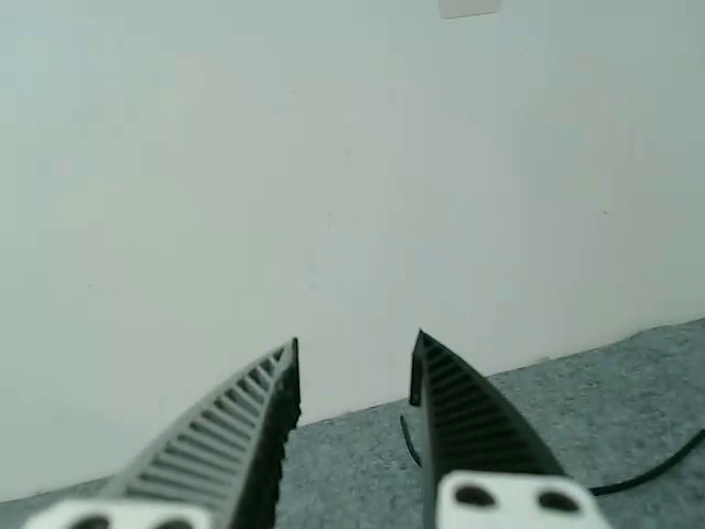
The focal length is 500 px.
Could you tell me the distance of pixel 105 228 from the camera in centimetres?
42.3

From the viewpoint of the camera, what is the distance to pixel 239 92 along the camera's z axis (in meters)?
0.42

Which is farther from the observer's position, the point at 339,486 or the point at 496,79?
the point at 496,79

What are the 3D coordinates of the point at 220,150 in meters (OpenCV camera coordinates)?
(-0.110, -0.097, 0.424)

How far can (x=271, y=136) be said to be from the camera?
0.43 metres

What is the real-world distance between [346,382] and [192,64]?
309 mm

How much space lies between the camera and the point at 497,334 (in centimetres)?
47.3

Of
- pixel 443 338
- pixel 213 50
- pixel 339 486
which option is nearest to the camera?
pixel 339 486

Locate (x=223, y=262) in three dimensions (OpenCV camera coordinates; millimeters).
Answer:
(-112, -2, 438)

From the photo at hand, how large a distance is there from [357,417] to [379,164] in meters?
0.23

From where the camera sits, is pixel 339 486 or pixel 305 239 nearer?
pixel 339 486

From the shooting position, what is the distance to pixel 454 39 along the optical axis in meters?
0.43

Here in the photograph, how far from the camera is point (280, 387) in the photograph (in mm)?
108

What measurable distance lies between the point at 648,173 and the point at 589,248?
0.282 feet

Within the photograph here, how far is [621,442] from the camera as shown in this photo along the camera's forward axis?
347 millimetres

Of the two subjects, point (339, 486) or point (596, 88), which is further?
point (596, 88)

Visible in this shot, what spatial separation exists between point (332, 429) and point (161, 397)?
0.16 m

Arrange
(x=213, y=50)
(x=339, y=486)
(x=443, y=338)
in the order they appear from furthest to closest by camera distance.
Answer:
1. (x=443, y=338)
2. (x=213, y=50)
3. (x=339, y=486)

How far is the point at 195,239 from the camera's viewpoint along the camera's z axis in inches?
17.04

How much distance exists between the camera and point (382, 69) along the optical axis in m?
0.43

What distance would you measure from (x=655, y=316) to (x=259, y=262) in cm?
38.2

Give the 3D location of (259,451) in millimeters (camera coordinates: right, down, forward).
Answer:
(-16, 34, 90)

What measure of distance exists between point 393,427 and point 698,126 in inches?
15.42
